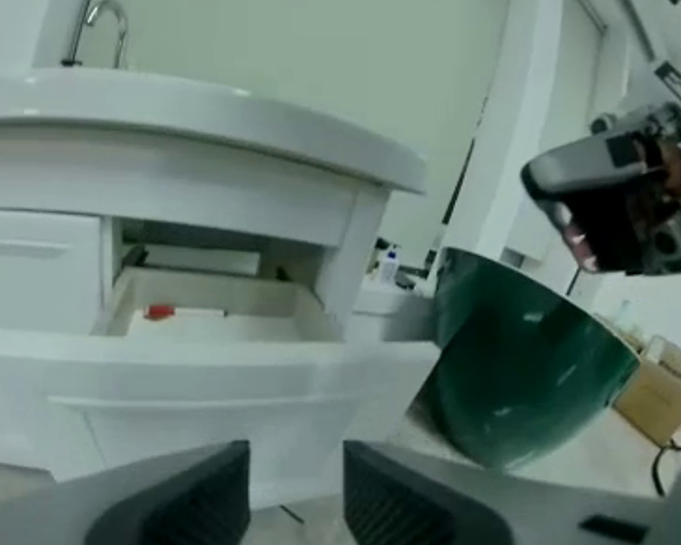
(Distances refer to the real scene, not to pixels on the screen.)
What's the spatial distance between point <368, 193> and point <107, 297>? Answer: 34.1 cm
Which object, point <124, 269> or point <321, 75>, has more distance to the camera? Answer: point <321, 75>
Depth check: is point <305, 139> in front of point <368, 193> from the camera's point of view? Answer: yes
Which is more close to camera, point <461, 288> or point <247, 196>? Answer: point <247, 196>
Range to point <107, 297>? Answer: 26.2 cm
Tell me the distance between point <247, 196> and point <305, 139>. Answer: 8.8 cm
